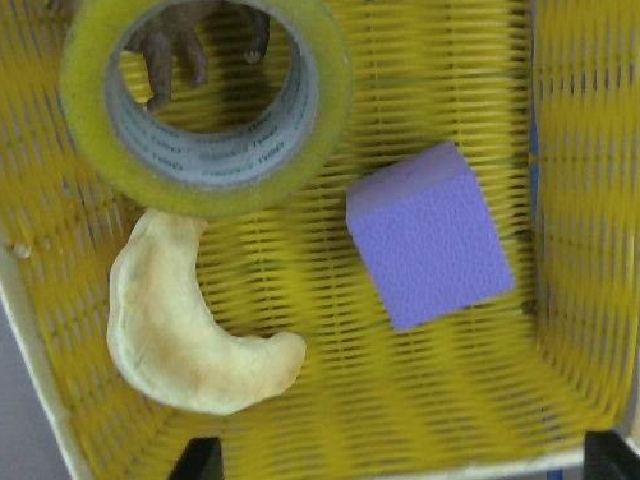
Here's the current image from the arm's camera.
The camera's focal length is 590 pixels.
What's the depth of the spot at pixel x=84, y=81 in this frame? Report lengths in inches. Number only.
7.9
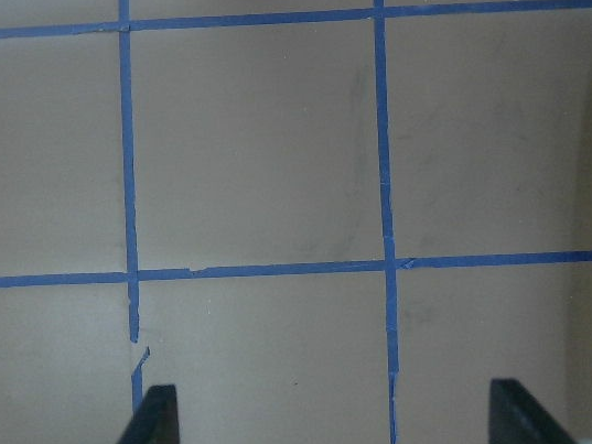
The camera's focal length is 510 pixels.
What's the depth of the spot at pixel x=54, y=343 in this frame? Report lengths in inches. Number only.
19.2
